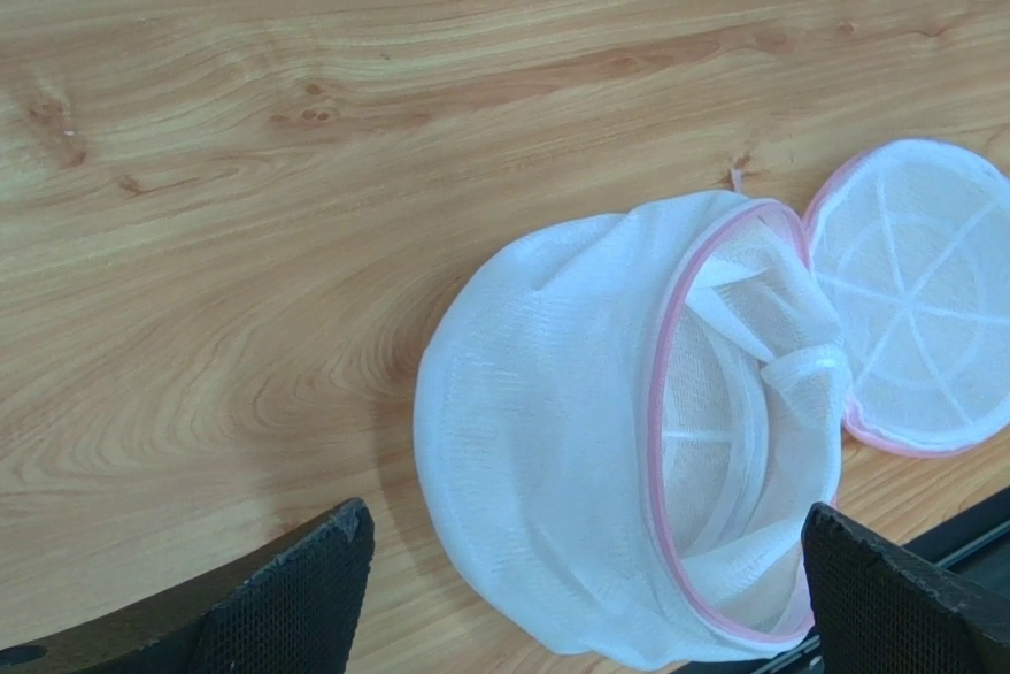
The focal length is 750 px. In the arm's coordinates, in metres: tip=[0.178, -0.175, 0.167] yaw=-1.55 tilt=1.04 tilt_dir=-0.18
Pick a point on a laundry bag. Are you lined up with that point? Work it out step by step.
Laundry bag: pixel (604, 449)
Going straight down, the gripper lands at: (474, 517)
Error right in the image ≈ 0.036 m
Error up in the image ≈ 0.023 m
Image right, in the arm's axes = (cos(yaw), sin(yaw)) = (cos(-1.55), sin(-1.55)) = (0.021, -1.000)
Image up, in the arm's axes = (-sin(yaw), cos(yaw)) = (1.000, 0.021)
Move = error right × image right + error up × image up = 0.036 × (0.021, -1.000) + 0.023 × (1.000, 0.021) = (0.024, -0.036) m
Goal = tip + move = (0.178, -0.175) + (0.024, -0.036) = (0.202, -0.211) m
Length of the move = √(0.024² + (-0.036)²) = 0.043 m
Lined up (within 0.02 m)? 0.043 ≥ 0.02, so no
